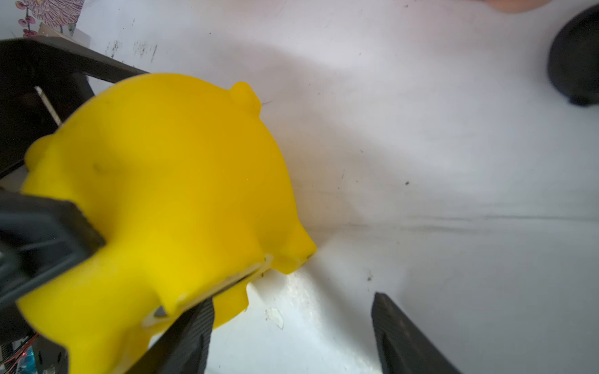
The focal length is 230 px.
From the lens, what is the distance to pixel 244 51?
0.167 m

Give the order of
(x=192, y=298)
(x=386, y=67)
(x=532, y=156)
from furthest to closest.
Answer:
(x=386, y=67) > (x=532, y=156) > (x=192, y=298)

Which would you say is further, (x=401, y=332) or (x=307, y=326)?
(x=307, y=326)

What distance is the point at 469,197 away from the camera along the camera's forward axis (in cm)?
10.1

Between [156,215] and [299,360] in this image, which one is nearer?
[156,215]

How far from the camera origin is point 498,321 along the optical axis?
94 mm

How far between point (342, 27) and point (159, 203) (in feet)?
0.436

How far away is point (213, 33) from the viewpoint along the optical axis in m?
0.186

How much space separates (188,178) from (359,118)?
9.2 centimetres

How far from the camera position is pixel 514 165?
95 millimetres

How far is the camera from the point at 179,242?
6.4 centimetres

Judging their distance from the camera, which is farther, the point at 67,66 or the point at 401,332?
the point at 67,66

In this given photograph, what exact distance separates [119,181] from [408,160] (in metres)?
0.116

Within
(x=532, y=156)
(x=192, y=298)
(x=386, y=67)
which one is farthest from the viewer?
(x=386, y=67)

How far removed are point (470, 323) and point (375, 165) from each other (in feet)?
0.238

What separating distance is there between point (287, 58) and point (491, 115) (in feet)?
0.377

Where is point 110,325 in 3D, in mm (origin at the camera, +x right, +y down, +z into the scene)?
(-55, 37, 65)

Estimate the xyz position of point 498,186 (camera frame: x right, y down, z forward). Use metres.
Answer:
(0.081, 0.000, 0.097)

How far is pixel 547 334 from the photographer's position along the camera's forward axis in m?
0.088

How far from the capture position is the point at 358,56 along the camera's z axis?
0.127 meters

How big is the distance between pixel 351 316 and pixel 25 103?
0.189 metres

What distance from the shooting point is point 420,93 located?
112 mm

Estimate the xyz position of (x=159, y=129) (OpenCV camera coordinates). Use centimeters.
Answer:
(-4.6, -1.8, 7.2)
